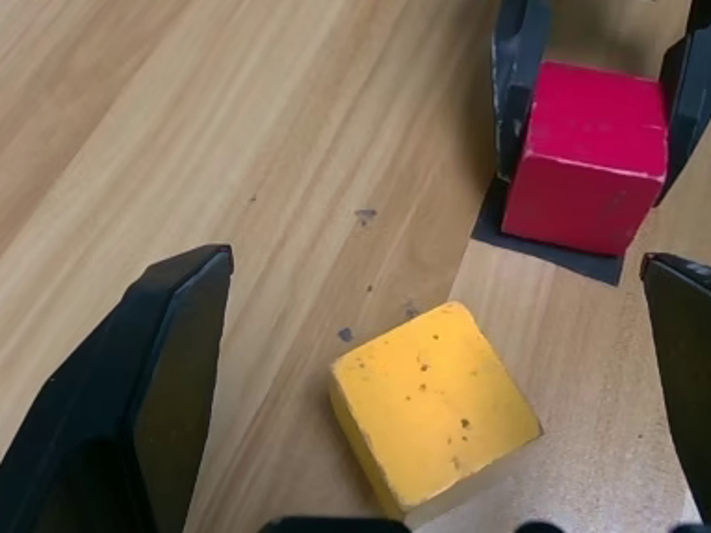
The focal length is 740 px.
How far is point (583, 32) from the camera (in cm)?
29.3
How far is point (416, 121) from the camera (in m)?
0.268
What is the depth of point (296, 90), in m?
0.275
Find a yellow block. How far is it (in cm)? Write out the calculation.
Location: (433, 405)
Edges: (386, 333), (466, 475)
Size in pixels = √((466 − 386)² + (475 − 333)²) = 163 px
Physical size ≈ 3.9 cm
Depth = focal length × physical size ÷ size in pixels = 740 × 3.9 ÷ 163 = 17.7 cm
